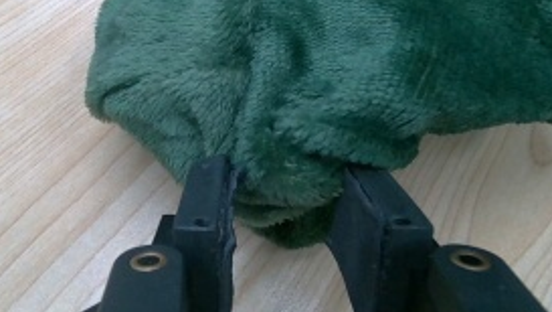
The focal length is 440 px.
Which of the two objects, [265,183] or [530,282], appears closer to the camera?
[265,183]

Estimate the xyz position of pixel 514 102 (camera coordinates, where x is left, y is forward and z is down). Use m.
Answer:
(-0.053, 0.103, -0.012)

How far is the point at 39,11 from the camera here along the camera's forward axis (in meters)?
0.182

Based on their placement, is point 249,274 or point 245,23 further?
point 249,274

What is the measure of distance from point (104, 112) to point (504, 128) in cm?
13.9

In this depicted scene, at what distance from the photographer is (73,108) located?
163 millimetres

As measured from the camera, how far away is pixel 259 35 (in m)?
0.095

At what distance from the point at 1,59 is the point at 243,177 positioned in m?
0.138

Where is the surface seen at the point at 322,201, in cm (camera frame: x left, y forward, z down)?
(-1.0, 9.5, 1.0)

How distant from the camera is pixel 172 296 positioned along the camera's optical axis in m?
0.061

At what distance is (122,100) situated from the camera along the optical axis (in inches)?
3.90

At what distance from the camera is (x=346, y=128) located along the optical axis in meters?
0.092

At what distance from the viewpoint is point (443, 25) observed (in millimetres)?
95

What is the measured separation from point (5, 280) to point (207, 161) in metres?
0.092

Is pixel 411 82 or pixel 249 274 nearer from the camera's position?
pixel 411 82

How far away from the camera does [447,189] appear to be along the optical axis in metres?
0.156

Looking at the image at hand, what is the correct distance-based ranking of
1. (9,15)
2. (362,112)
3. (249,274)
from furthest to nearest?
(9,15) > (249,274) > (362,112)

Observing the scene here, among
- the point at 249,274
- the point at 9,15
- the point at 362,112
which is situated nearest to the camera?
the point at 362,112

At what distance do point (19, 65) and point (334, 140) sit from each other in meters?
0.144

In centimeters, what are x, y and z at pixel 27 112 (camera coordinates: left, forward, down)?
(9.6, 16.1, -1.7)

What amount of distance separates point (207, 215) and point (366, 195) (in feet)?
0.101

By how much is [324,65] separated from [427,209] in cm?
8.0

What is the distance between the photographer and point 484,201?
0.155m
